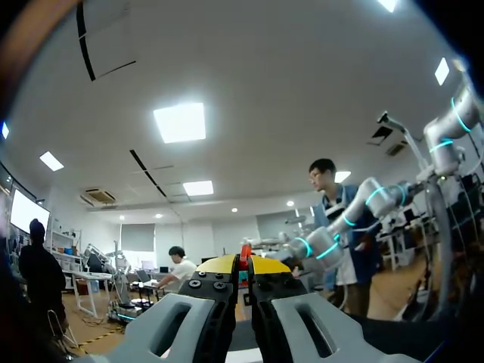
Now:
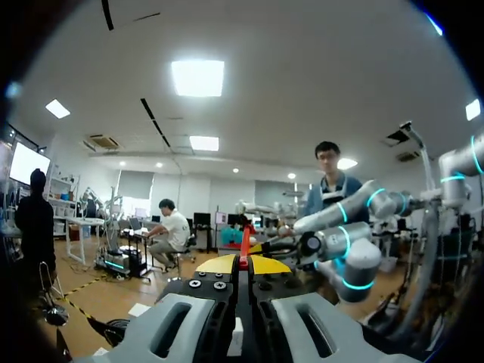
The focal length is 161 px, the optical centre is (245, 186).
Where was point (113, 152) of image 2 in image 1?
[110, 206]
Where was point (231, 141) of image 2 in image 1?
[224, 182]
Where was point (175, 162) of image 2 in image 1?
[173, 211]
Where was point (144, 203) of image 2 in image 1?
[150, 255]
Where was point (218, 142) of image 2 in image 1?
[211, 185]
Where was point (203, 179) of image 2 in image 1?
[204, 224]
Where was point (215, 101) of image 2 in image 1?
[201, 144]
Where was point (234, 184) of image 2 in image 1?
[236, 224]
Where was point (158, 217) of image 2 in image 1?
[166, 268]
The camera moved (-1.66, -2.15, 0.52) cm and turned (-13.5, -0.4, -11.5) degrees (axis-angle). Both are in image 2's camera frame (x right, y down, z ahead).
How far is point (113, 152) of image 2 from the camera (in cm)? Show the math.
In image 1: (110, 206)
Lens distortion: too large to triangulate
Estimated depth ≈ 324.4 cm
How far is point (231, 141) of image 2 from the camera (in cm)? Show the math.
In image 1: (224, 182)
Lens distortion: small
With the camera's turn undone = (224, 182) rotated by (13.5, 0.4, 11.5) degrees = (230, 139)
Shift in y = 139 - 141 = -2 px, too small to triangulate
Estimated depth ≈ 317.7 cm
